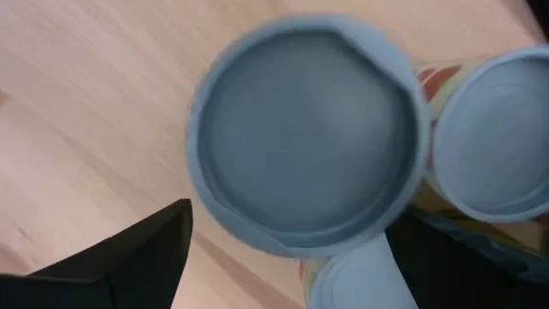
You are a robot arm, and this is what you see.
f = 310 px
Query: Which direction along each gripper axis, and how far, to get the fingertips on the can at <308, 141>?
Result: Getting the fingertips onto the can at <308, 141> requires moving 0 inches to the right, 1 inch up and 0 inches back.
